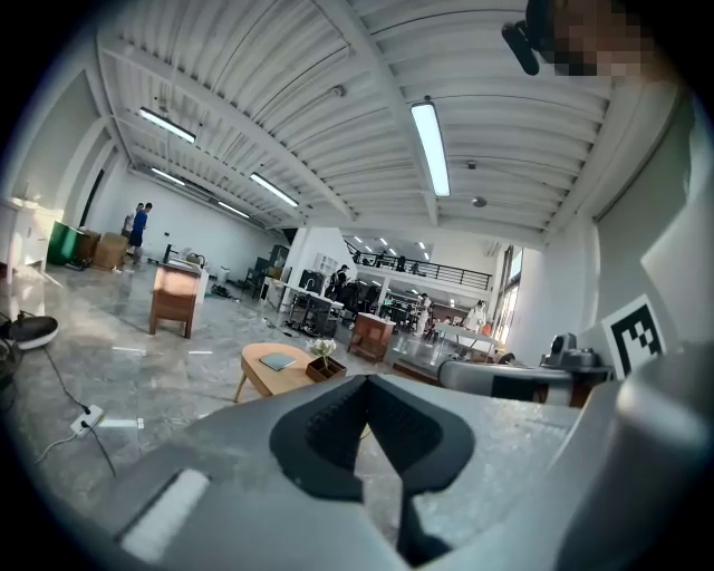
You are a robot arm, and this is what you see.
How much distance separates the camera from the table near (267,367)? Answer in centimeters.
Around 86.9 cm.
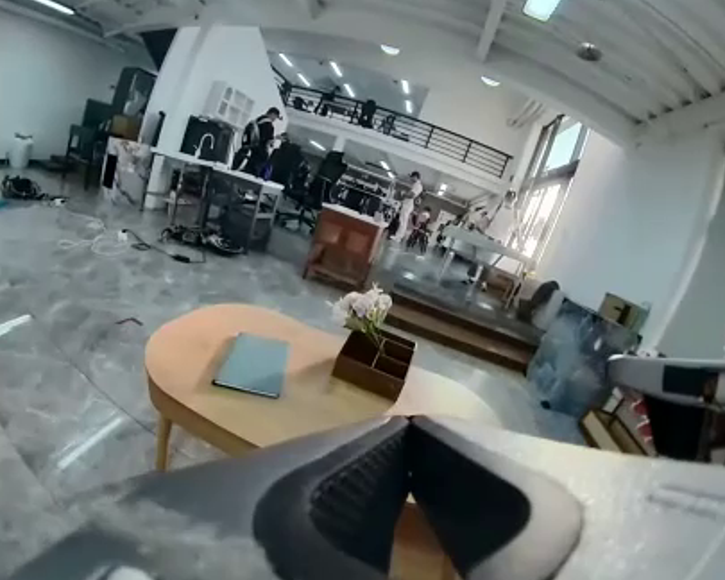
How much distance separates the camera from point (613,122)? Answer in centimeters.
Around 170.1 cm.
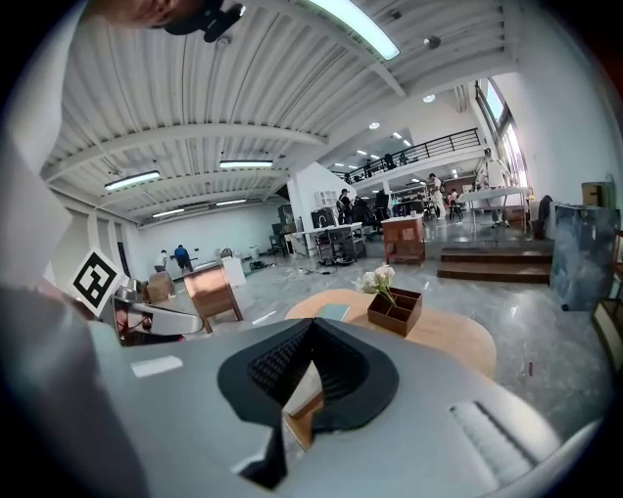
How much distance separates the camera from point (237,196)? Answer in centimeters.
Around 480.2 cm.
